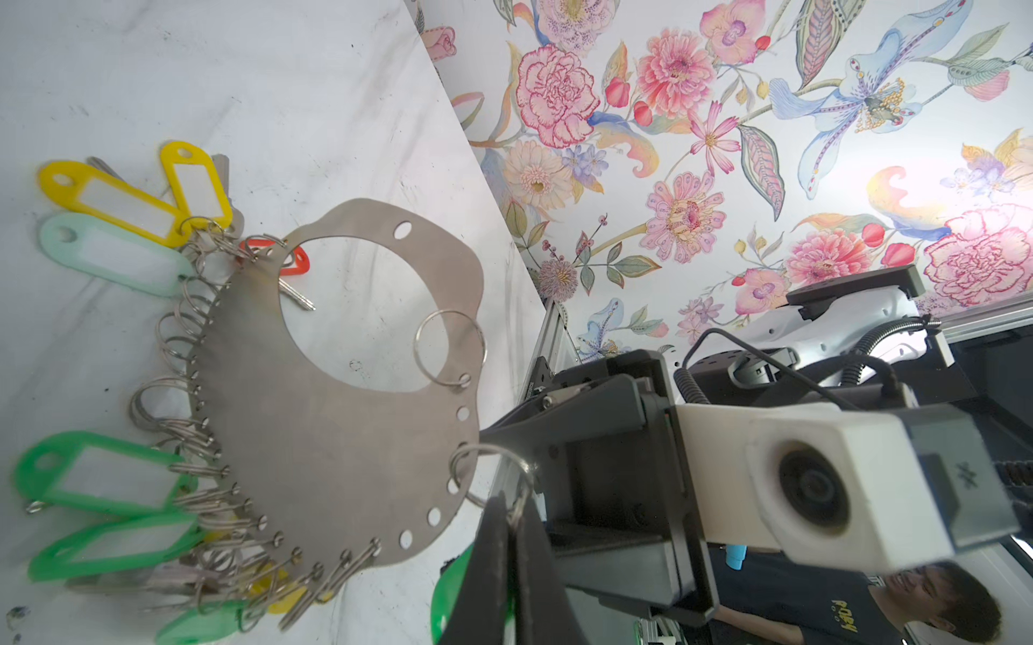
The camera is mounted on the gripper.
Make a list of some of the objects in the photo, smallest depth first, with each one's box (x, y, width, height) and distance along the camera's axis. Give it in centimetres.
green key tag: [28, 513, 176, 69]; 14.0 cm
metal key ring: [128, 377, 62, 54]; 15.0 cm
light green key tag: [39, 212, 156, 85]; 15.2 cm
yellow key tag: [38, 161, 155, 86]; 17.0 cm
yellow key tag: [160, 141, 72, 88]; 19.8 cm
silver key: [211, 154, 34, 85]; 21.5 cm
red key tag: [239, 237, 71, 39]; 24.2 cm

